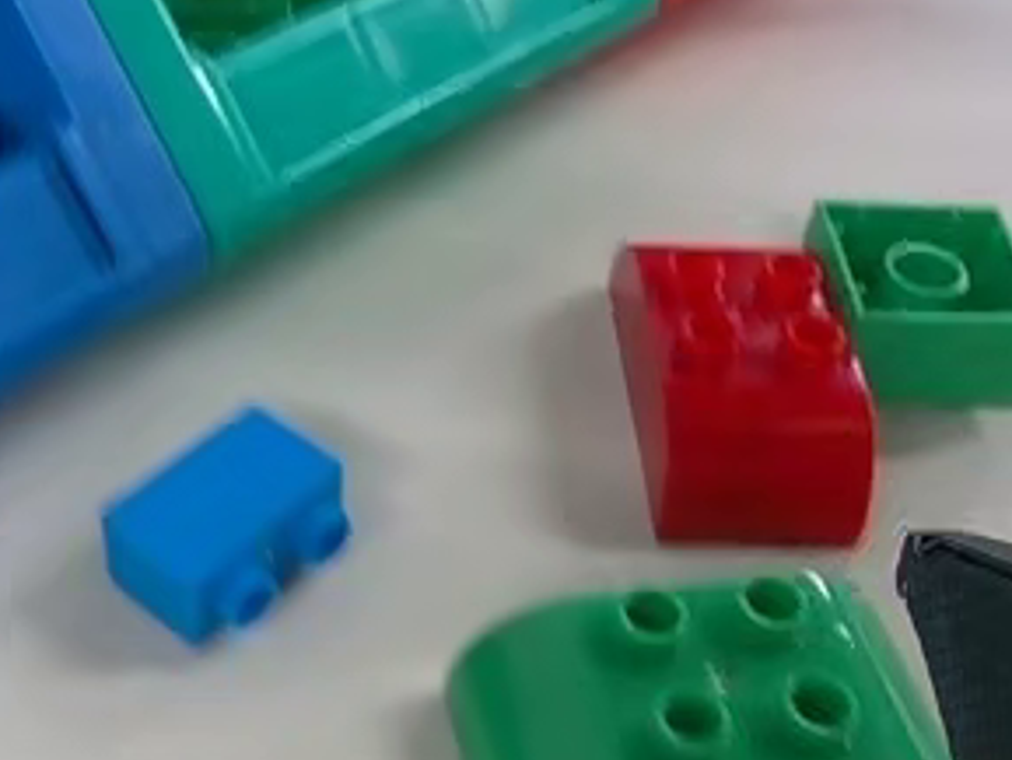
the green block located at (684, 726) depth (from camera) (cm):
16.4
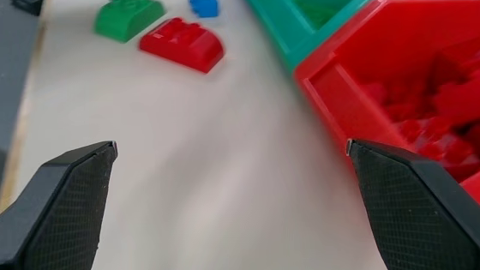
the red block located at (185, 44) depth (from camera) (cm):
25.5
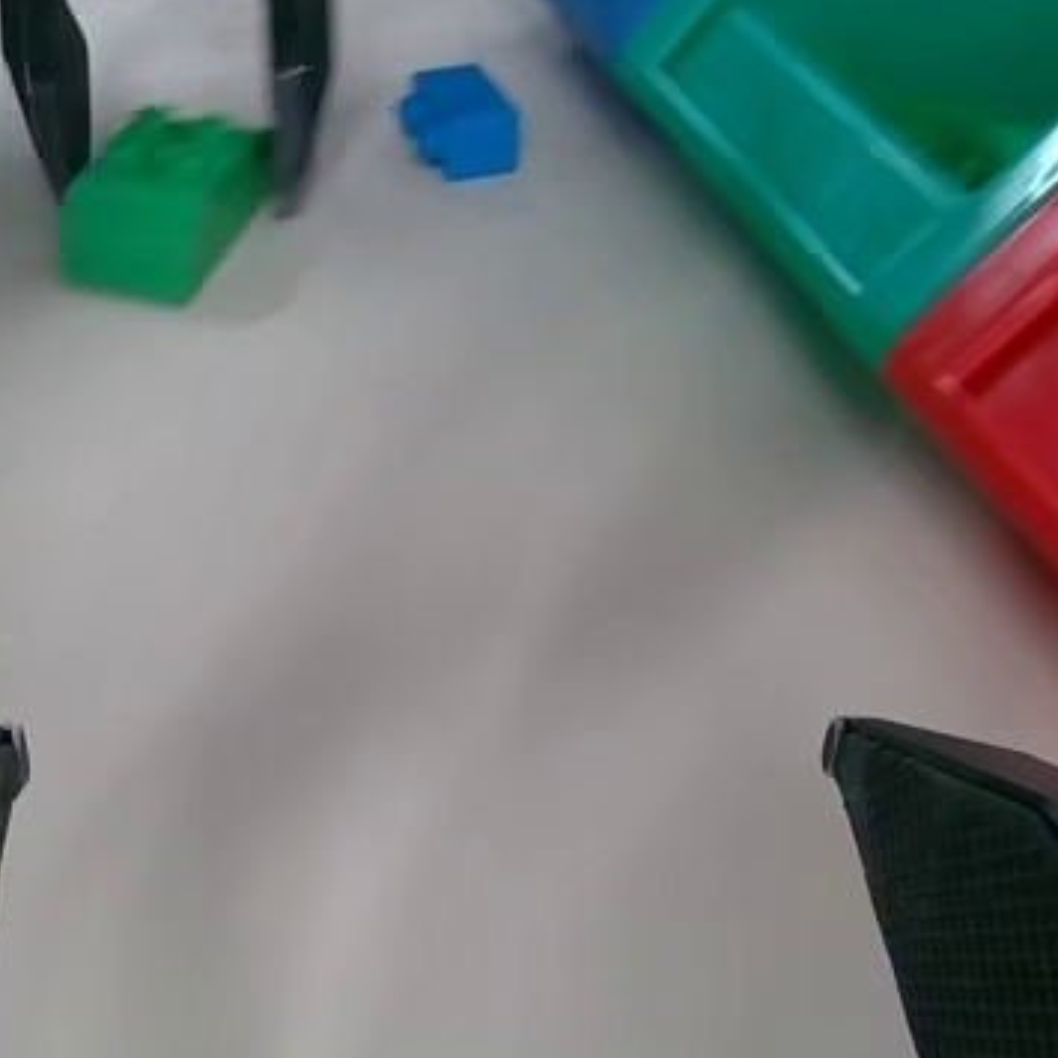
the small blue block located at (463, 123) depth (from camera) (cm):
28.7
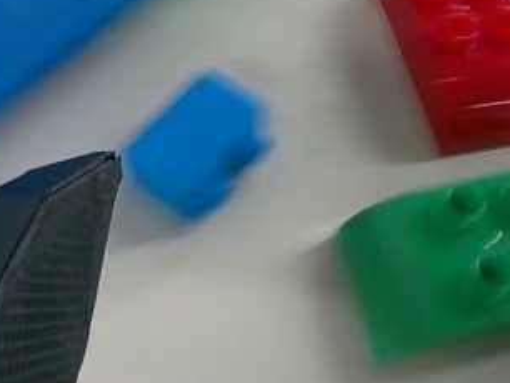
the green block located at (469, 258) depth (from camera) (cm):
13.7
